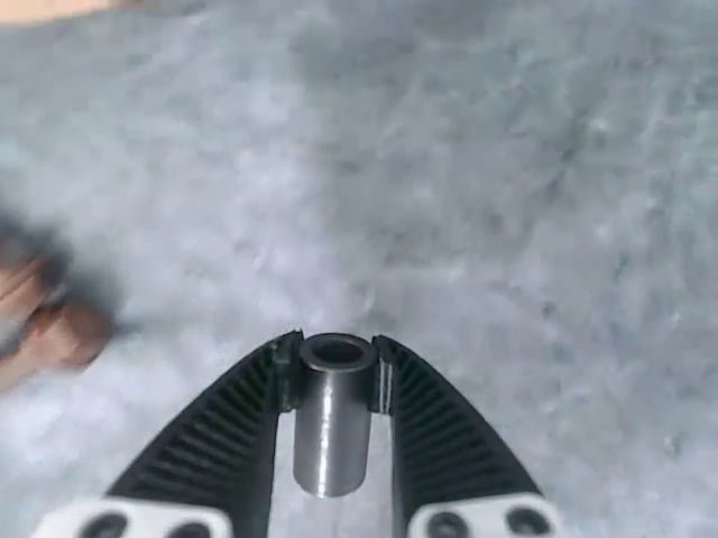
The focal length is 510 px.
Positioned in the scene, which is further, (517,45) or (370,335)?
(370,335)

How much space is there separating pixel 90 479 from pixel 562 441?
0.171 metres

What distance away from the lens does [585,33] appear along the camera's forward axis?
0.108 meters

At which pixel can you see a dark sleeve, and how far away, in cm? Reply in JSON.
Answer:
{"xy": [333, 420], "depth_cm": 11.3}

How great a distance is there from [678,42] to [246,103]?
0.095 m

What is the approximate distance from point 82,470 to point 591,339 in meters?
0.182

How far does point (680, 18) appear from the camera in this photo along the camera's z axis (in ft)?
0.347

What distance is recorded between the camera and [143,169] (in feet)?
0.417

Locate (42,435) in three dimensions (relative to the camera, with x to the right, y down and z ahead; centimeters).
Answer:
(-11.0, 6.0, 17.9)

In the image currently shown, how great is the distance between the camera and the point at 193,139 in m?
0.123

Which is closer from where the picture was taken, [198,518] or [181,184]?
[198,518]

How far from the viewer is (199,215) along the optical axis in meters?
0.133

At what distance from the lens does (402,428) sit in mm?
98

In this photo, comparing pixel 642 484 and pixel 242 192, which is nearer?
pixel 242 192

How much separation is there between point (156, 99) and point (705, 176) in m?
0.132

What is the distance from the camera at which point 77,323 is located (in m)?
0.141

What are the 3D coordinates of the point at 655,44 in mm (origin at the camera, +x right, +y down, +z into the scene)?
(64, -47, 108)

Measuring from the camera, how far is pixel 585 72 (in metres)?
0.112
